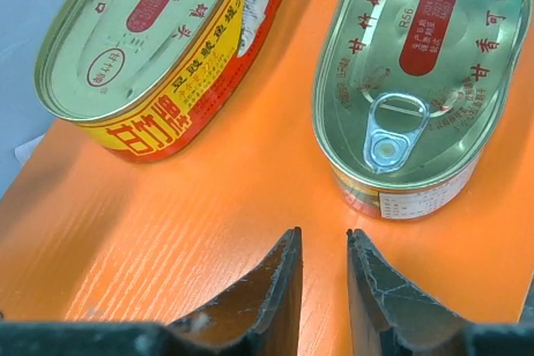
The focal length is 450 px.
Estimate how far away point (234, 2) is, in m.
0.191
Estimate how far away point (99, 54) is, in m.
0.187
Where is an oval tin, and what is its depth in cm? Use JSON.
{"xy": [420, 53], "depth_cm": 16.8}
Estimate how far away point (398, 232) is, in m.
0.185
